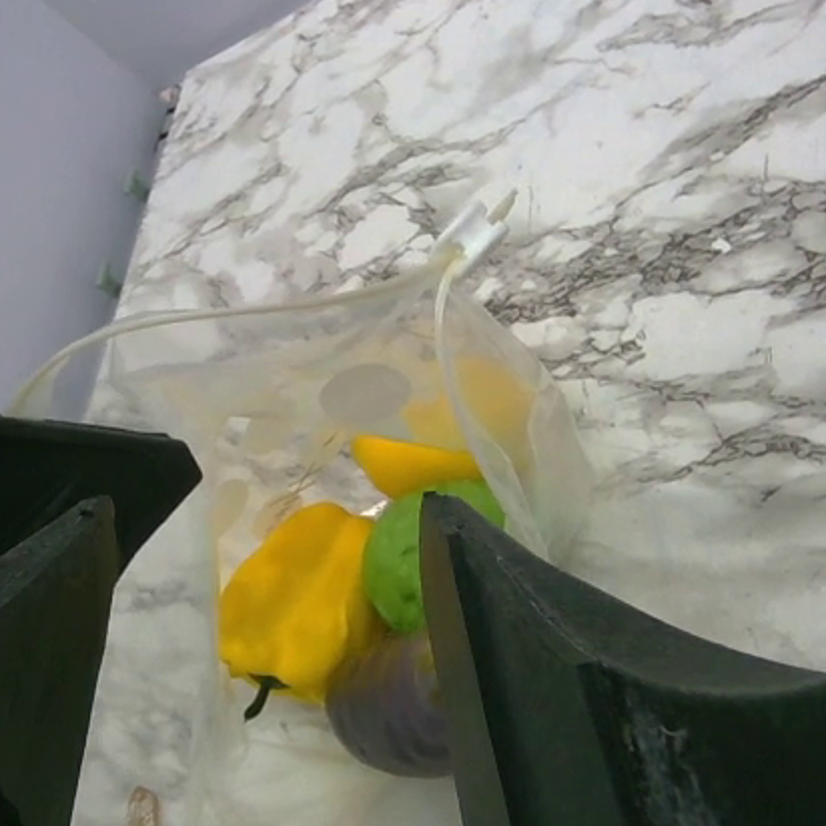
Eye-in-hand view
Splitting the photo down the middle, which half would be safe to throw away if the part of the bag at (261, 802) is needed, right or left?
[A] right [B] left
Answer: A
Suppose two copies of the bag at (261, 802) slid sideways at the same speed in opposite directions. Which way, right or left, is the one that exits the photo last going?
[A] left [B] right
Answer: B
